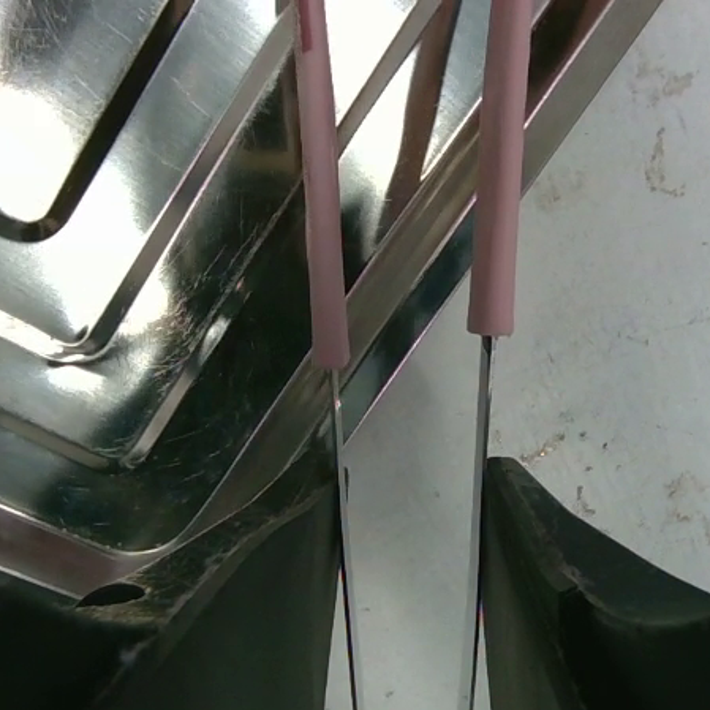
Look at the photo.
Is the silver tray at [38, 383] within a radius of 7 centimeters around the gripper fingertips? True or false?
False
